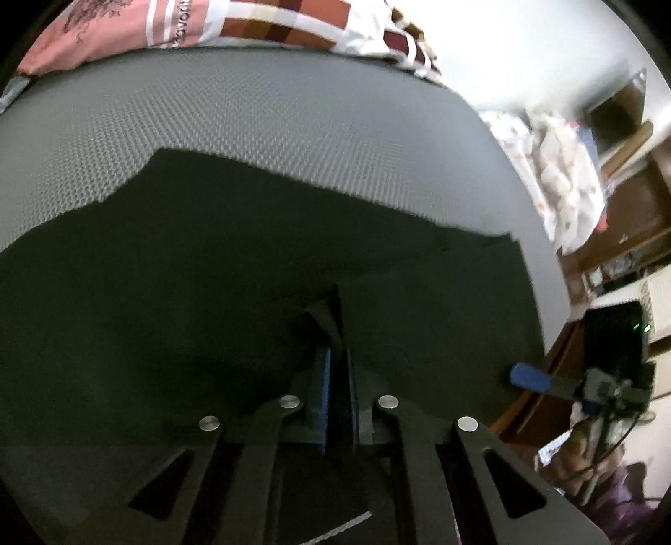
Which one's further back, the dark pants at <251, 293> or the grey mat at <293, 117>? the grey mat
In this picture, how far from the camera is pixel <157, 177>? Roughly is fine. roughly 12 cm
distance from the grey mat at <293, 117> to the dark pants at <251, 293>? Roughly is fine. roughly 17 cm
